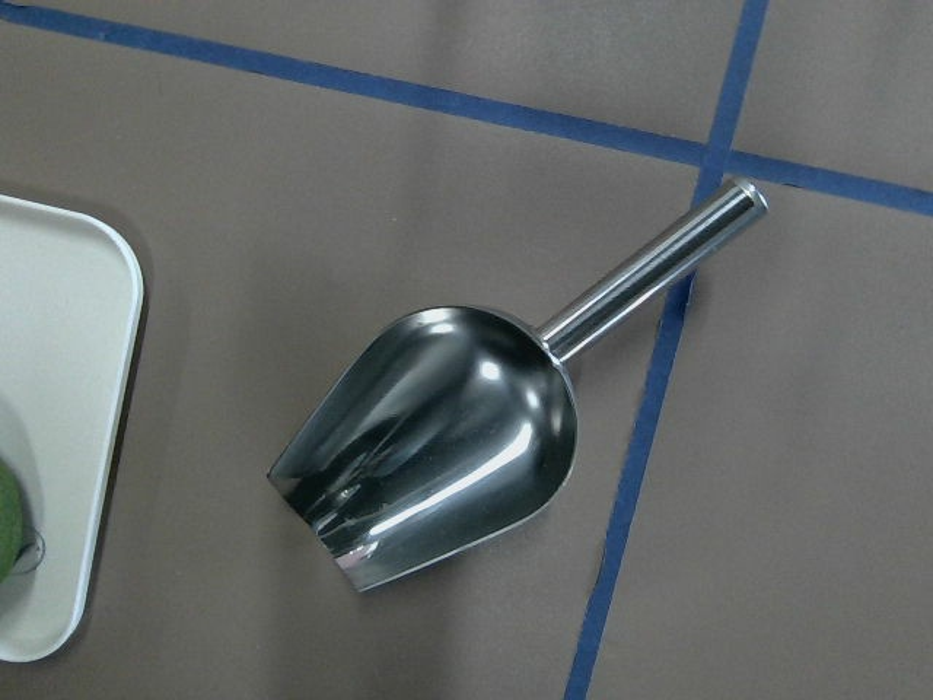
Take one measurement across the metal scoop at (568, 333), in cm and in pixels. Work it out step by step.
Physical span: about 22.9 cm
Endpoints: (318, 535), (752, 187)
Apparent span = sqrt((752 - 318)^2 + (535 - 187)^2) = 556 px
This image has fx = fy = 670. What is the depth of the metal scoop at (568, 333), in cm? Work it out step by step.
Distance from the camera = focal length * physical span / apparent span = 670 * 22.9 / 556 = 27.6 cm
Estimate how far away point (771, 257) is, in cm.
29.4
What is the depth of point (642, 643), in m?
0.312
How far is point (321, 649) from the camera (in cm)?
32.6
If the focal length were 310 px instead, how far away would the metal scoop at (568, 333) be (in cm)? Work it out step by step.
Distance from the camera = focal length * physical span / apparent span = 310 * 22.9 / 556 = 12.8 cm
